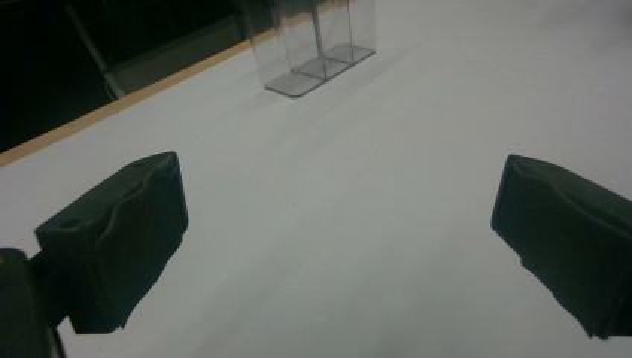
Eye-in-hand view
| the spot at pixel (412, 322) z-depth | 0.142 m. |
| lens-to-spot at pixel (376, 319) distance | 0.146 m. |
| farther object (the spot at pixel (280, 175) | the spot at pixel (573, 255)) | The spot at pixel (280, 175). |
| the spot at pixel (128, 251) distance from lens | 0.069 m. |
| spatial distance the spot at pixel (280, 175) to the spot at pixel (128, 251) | 0.168 m. |
